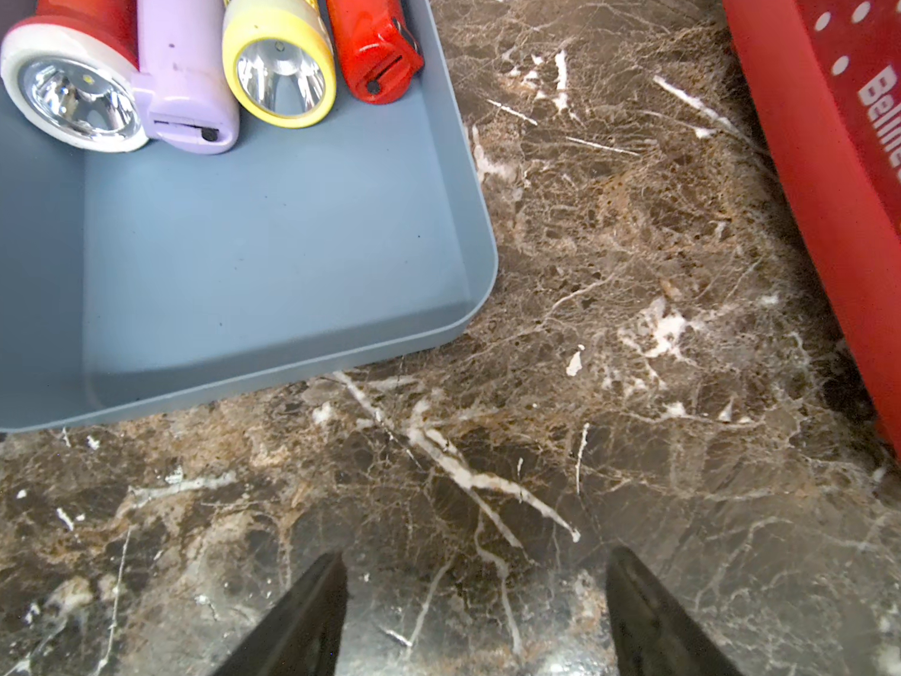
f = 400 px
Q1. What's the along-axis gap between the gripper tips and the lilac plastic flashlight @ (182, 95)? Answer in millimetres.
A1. Around 126 millimetres.

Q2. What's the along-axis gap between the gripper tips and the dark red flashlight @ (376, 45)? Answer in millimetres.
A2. Around 156 millimetres.

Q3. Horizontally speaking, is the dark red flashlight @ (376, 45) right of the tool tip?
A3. No.

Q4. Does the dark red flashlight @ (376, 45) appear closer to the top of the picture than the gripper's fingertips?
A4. Yes.

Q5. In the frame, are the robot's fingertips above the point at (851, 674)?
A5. Yes.

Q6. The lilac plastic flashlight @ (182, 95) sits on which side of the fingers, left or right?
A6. Left.

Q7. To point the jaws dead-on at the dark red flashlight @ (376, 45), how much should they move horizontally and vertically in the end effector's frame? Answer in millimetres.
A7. Left: 47 millimetres / up: 121 millimetres.

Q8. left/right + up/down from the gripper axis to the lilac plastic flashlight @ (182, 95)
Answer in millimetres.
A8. Left: 122 millimetres / up: 101 millimetres.

